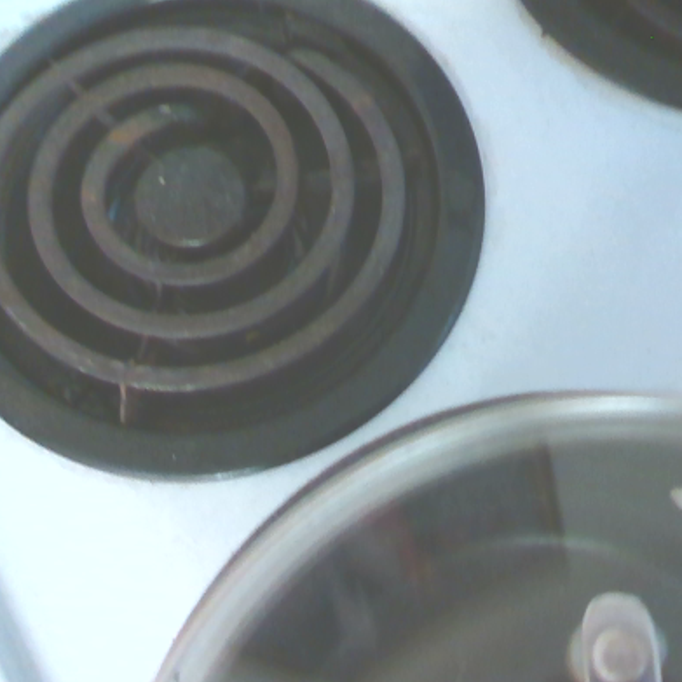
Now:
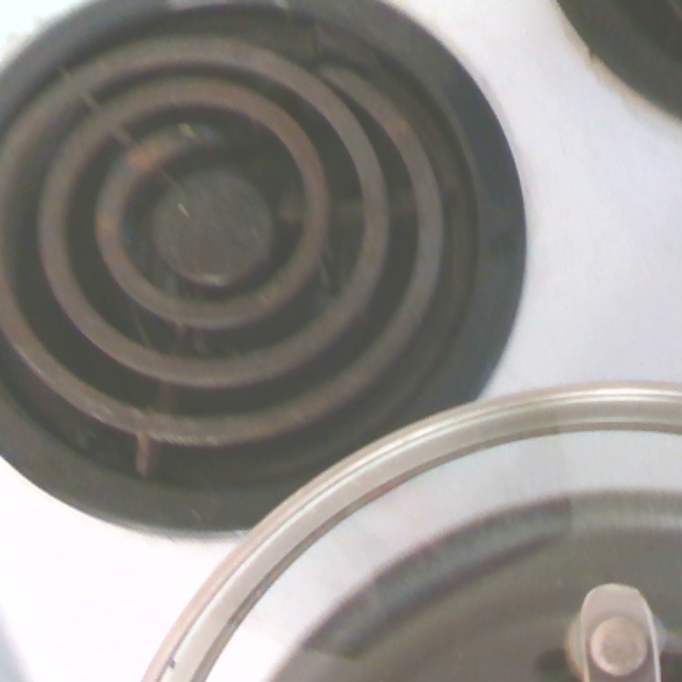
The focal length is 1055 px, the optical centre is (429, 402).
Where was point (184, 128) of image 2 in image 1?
[163, 108]
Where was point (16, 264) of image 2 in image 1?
[7, 234]
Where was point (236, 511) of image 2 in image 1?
[213, 455]
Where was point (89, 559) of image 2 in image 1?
[75, 505]
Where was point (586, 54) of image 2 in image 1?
[539, 32]
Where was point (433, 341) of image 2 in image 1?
[397, 295]
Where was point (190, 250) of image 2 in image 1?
[169, 217]
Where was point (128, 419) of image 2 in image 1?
[110, 371]
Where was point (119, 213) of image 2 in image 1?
[102, 185]
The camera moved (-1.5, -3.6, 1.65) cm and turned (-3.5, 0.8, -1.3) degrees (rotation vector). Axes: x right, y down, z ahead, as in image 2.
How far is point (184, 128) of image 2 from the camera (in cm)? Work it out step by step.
In image 1: (163, 108)
Lens distortion: small
Corrected for the turn = (163, 108) rotated by (3.5, -0.8, 1.3) degrees = (150, 30)
Disparity in y = 30 − 128 = -98 px
Pixels from centre = 30 − 402 = -372 px
Depth = (focal length × move down − pixels from centre × move ahead) ÷ disparity = (1055 × (-3.6) − (-372) × 1.65) ÷ (-98) = (-3798 − (-613.8)) ÷ (-98) = -3184.2 ÷ (-98) = 32.5 cm
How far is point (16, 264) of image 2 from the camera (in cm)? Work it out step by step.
In image 1: (7, 234)
Lens distortion: small
Corrected for the turn = (7, 234) rotated by (3.5, -0.8, 1.3) degrees = (-11, 156)
Disparity in y = 156 − 264 = -108 px
Pixels from centre = 156 − 402 = -246 px
Depth = (focal length × move down − pixels from centre × move ahead) ÷ disparity = (1055 × (-3.6) − (-246) × 1.65) ÷ (-108) = (-3798 − (-405.9)) ÷ (-108) = -3392.1 ÷ (-108) = 31.4 cm
